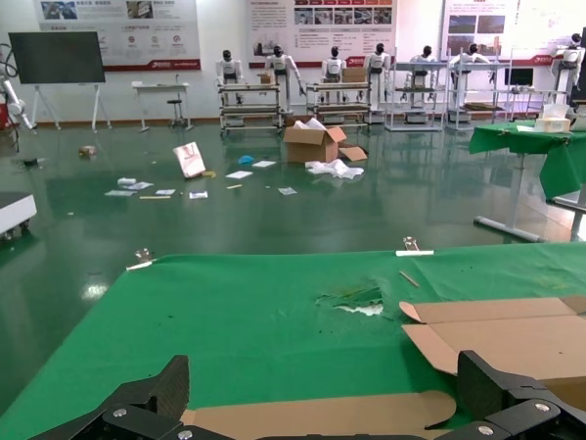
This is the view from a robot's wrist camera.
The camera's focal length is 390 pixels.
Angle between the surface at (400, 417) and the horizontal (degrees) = 9
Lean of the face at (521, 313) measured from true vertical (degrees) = 87
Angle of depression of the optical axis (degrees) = 21
